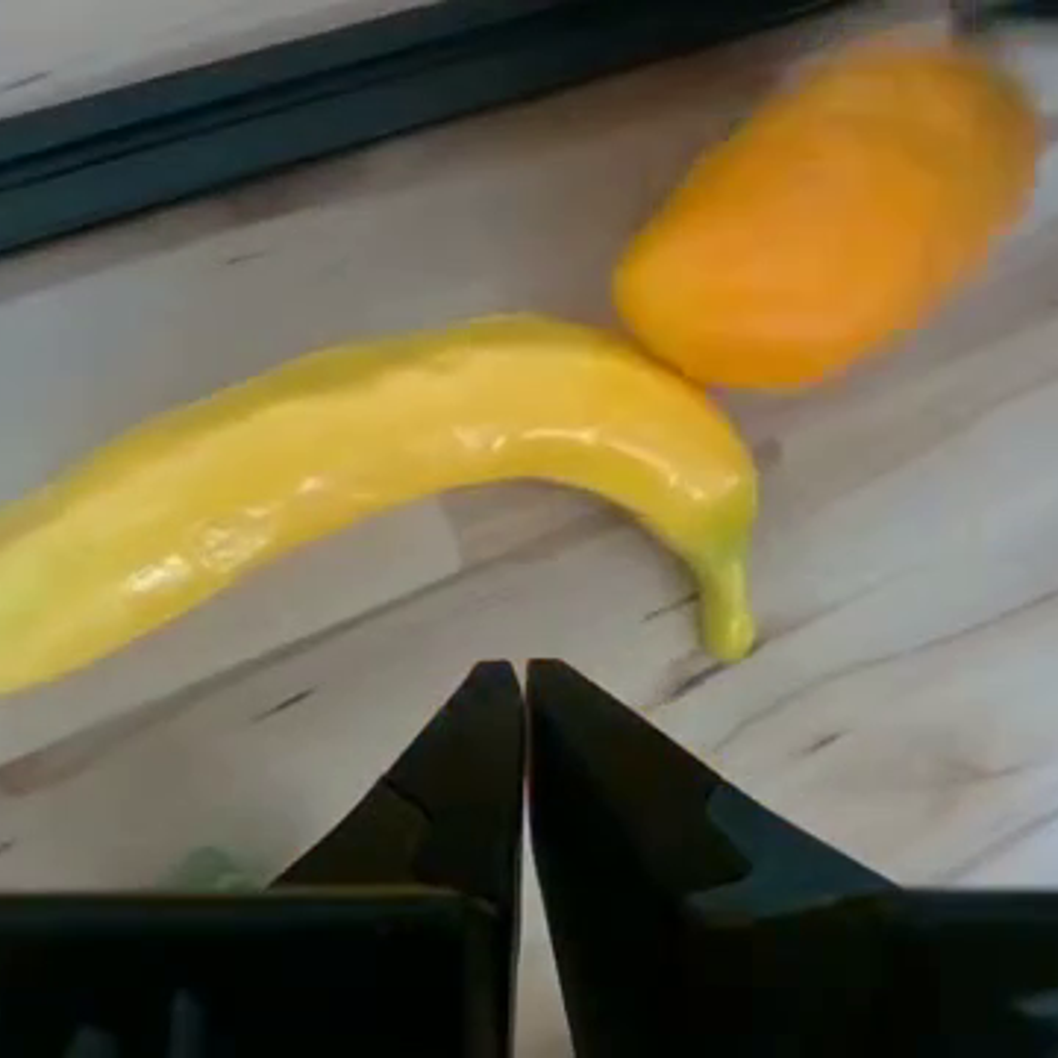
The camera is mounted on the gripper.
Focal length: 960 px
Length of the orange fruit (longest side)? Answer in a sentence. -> The span of the orange fruit along its longest direction is 9.1 centimeters.
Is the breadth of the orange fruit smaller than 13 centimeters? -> Yes
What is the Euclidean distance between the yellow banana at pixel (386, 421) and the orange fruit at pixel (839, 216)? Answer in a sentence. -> Going straight from the yellow banana at pixel (386, 421) to the orange fruit at pixel (839, 216) covers 10.3 centimeters.
